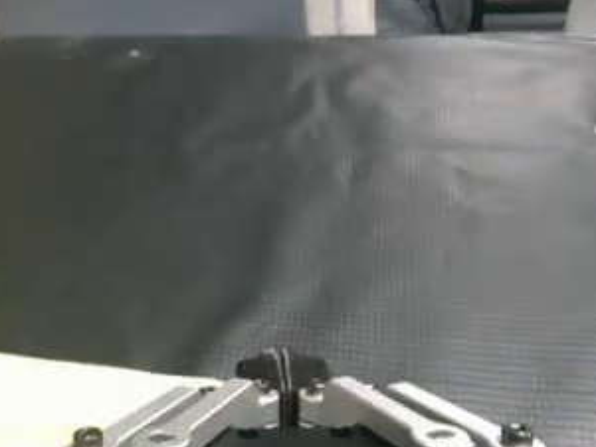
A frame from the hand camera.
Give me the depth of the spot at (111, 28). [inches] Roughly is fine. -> Estimated at 97 in.
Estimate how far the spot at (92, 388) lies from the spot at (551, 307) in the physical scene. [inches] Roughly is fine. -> About 7 in.
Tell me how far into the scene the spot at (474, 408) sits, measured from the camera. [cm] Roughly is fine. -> Looks like 22 cm.
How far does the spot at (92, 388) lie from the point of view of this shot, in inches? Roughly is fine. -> 9 in or so.
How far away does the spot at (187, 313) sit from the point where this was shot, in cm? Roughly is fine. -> It's 26 cm away.
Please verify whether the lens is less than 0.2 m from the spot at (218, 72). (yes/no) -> no
